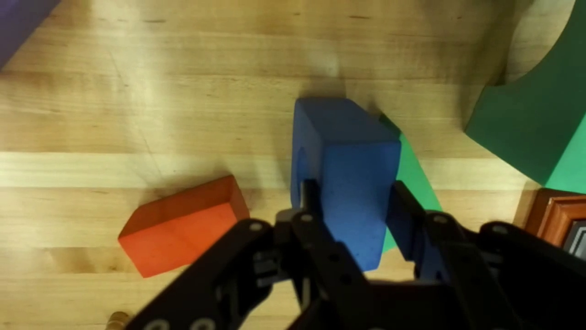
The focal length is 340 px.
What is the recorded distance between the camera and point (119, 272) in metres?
0.270

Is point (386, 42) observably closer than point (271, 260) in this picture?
No

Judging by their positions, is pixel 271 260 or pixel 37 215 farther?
pixel 37 215

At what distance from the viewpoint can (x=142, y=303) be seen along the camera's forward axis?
286mm

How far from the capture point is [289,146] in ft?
0.759

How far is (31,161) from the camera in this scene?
0.225 metres

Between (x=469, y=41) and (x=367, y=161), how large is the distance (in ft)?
0.405

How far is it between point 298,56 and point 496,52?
0.414 ft

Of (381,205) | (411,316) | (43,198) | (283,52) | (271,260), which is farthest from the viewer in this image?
(43,198)

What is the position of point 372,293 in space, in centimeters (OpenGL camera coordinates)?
(1.9, -3.0, -8.0)

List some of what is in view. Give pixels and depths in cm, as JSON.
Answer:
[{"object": "green triangular block", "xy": [417, 178], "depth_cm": 20.4}, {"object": "tall blue block", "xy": [359, 169], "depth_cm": 14.9}, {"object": "orange-red block", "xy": [183, 243], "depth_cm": 21.3}]

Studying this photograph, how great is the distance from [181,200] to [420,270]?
0.158 metres

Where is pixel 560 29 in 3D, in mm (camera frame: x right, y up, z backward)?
(166, 84, -209)

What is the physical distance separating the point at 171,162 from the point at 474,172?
0.220 meters

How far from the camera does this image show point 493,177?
0.832 feet

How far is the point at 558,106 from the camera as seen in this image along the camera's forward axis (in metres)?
0.168

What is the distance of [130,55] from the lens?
0.655ft

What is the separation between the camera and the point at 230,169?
23.6cm
